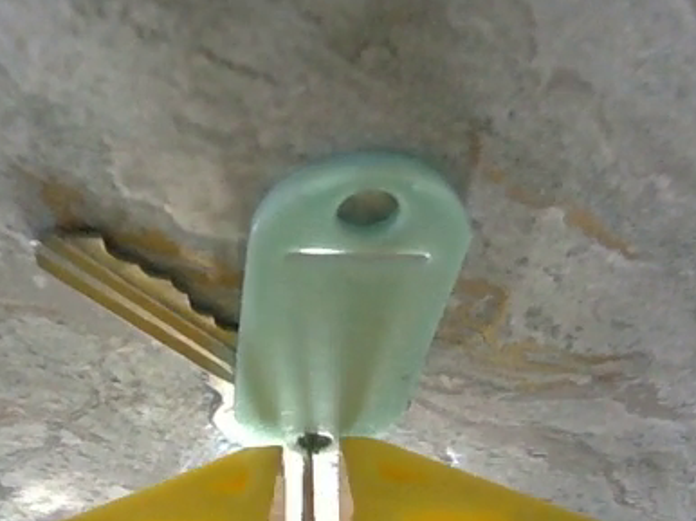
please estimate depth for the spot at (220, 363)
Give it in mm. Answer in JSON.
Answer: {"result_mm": 86}
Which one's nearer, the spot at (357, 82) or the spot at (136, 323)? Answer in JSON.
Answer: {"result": "spot at (357, 82)"}
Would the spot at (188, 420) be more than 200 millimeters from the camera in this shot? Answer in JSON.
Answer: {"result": false}
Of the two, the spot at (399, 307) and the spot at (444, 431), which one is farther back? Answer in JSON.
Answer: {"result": "spot at (444, 431)"}
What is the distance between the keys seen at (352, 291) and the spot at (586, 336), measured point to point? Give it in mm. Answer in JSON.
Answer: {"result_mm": 34}
